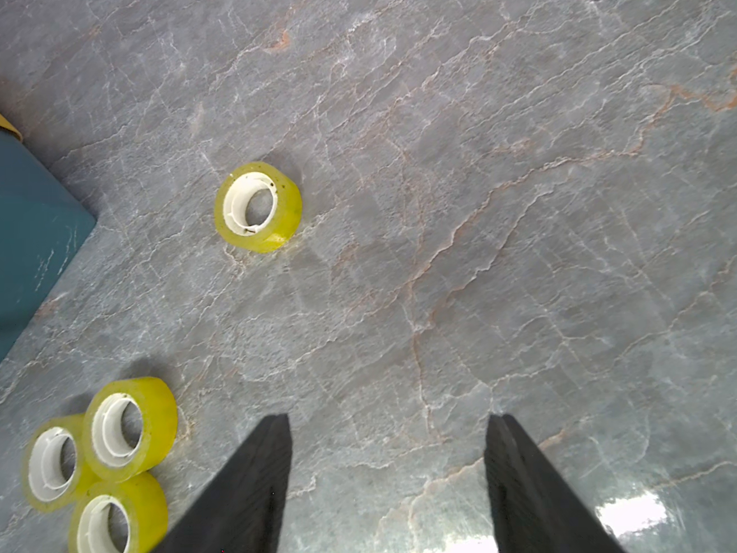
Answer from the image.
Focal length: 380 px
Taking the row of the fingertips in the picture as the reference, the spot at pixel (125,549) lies below it.
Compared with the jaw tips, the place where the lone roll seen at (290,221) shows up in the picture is higher.
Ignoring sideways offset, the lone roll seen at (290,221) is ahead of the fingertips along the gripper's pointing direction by 5 inches.
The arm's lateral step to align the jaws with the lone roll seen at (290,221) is 2 inches left.
